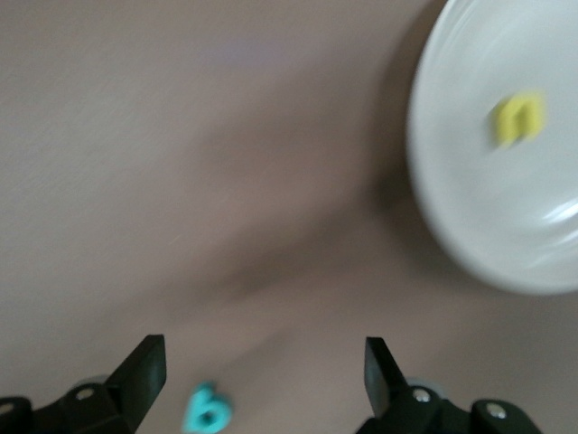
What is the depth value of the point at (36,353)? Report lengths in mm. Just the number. 205
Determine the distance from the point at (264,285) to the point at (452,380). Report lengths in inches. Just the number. 6.1
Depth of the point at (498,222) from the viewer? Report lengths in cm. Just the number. 21.1
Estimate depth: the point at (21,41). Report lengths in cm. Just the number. 16.6
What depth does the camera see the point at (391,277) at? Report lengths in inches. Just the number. 8.7
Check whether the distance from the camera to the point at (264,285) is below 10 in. yes
